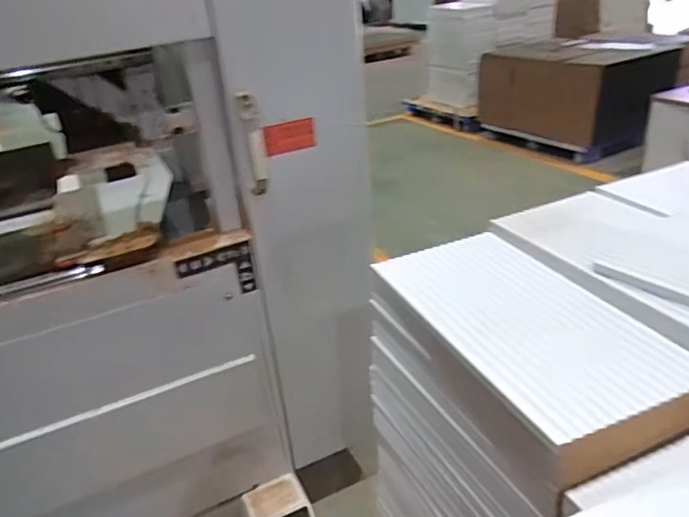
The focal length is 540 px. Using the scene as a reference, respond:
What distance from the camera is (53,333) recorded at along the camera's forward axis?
100.4cm

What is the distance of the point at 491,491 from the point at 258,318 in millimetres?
607

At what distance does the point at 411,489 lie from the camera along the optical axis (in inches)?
40.50

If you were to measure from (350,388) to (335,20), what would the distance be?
0.867m

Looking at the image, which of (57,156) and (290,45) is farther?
(57,156)

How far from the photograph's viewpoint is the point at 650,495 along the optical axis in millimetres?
635

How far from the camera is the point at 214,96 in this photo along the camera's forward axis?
1006 mm

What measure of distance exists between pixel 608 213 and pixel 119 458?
110.1 centimetres

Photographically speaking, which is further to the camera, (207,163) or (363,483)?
(363,483)

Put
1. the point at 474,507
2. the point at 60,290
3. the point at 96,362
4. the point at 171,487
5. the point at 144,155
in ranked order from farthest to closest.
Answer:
1. the point at 144,155
2. the point at 171,487
3. the point at 96,362
4. the point at 60,290
5. the point at 474,507

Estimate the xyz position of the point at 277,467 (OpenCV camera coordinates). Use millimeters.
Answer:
(-174, 544, 1403)

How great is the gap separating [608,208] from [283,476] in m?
1.009

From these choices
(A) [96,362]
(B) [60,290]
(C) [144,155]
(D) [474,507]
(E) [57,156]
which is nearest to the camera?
(D) [474,507]

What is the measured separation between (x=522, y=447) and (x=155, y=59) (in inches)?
57.91

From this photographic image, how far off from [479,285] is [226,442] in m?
0.753

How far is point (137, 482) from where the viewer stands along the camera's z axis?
1208 mm

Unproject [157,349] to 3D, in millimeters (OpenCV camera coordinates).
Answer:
(-396, 193, 1125)

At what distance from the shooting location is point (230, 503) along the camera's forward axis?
138.8 centimetres

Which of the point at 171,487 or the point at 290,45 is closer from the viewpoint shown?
the point at 290,45

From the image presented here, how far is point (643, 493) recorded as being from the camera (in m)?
0.639

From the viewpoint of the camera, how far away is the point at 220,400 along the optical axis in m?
1.230

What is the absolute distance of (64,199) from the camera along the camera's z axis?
1279 millimetres

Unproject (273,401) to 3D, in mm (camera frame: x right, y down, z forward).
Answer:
(-173, 344, 1296)
